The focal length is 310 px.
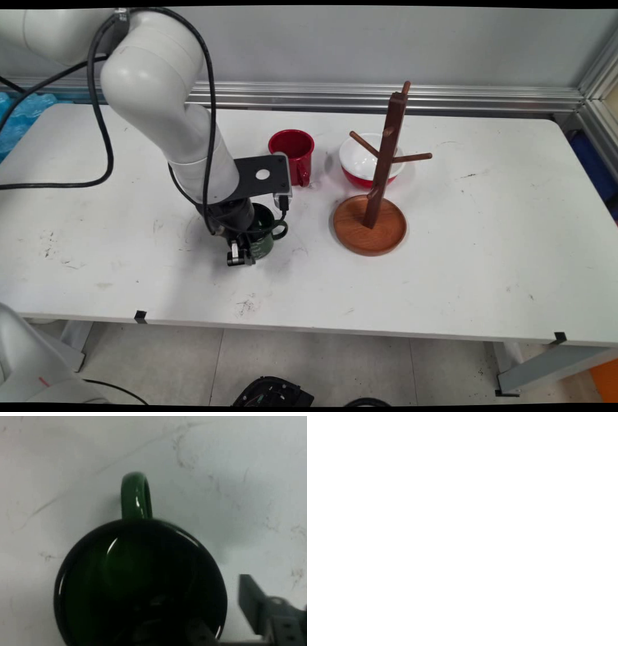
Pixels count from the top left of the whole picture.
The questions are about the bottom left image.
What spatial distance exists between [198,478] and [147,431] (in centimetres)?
4.9

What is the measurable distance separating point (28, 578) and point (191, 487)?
0.139m

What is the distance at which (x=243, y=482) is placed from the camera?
0.222 meters

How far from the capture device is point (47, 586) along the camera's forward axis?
0.241m

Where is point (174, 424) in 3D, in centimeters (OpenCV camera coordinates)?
(1.4, -7.3, 21.8)

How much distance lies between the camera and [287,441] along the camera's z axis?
8.49 inches

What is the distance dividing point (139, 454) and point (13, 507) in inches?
3.91

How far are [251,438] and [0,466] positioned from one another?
17.7 cm

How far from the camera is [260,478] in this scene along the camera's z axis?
8.70 inches

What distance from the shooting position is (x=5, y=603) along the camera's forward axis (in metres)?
0.245

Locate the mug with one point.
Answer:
[139, 586]

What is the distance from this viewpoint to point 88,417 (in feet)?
0.720

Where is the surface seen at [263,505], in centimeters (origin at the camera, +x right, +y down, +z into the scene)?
(7.8, -1.8, 22.4)

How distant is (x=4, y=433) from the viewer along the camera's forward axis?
224 millimetres

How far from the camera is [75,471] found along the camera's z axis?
0.226m
